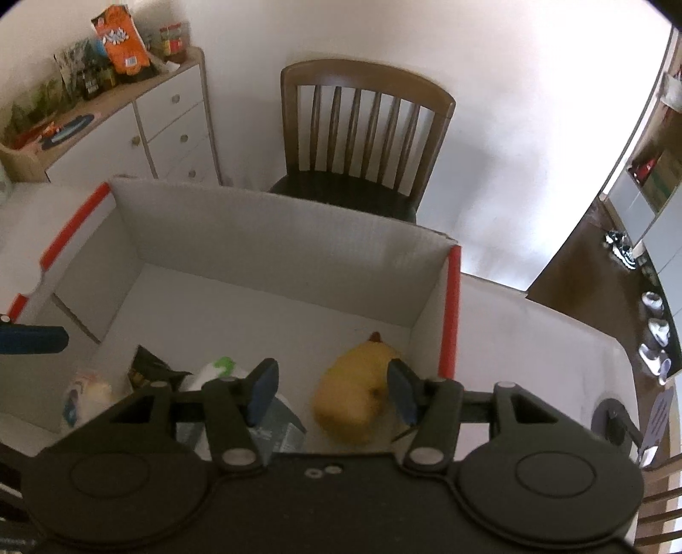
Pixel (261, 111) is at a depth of 33.8 in.
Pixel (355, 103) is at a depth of 29.9 in.
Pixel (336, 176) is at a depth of 36.6 in.
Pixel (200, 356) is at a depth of 9.5 in.
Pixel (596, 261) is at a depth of 59.7 in.
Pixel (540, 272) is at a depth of 41.8 in.
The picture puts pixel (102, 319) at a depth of 9.2 in.
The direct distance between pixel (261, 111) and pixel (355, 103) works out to 12.0 in.
